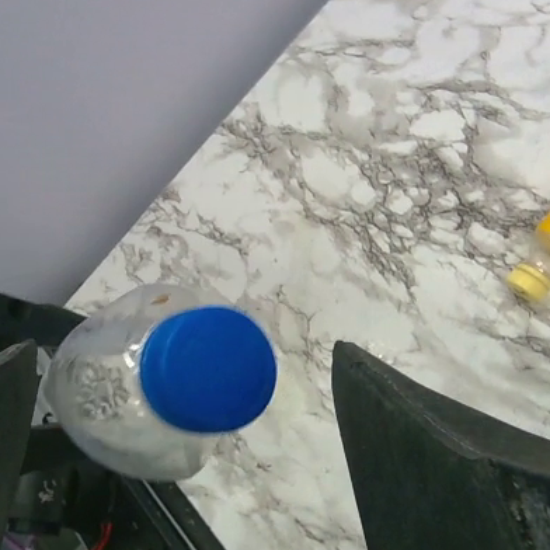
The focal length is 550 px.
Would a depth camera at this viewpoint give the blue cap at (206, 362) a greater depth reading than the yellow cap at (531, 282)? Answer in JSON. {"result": "no"}
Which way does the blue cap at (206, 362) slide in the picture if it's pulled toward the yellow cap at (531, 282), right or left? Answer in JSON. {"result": "right"}
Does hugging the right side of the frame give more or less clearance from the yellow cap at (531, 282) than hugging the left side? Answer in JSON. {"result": "less"}
